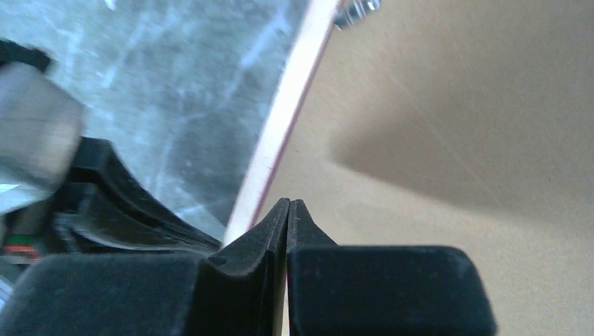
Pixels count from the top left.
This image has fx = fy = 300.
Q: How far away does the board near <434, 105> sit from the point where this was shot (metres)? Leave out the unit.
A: 0.157
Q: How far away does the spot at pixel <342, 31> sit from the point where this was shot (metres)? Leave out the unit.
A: 0.163
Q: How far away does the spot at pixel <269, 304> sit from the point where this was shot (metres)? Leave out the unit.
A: 0.068
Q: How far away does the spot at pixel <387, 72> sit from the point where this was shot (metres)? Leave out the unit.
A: 0.161
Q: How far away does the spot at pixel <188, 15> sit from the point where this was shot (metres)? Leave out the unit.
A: 0.207
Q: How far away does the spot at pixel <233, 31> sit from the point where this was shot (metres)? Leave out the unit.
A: 0.198
